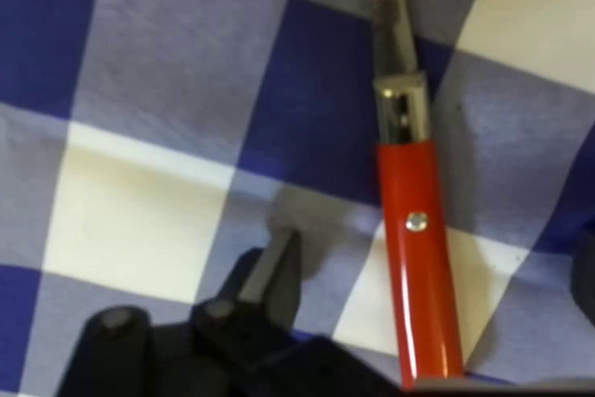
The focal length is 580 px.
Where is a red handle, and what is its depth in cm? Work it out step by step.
Position in the image: (407, 169)
Edge pixels: (390, 266), (447, 258)
Apparent size = √((447 - 390)² + (266 - 258)²) = 58 px
Real size ≈ 1.5 cm
Distance from the camera = focal length · real size / apparent size = 580 · 1.5 / 58 = 15.0 cm
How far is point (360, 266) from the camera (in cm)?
16.5
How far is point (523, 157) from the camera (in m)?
0.154
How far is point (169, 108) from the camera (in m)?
0.144
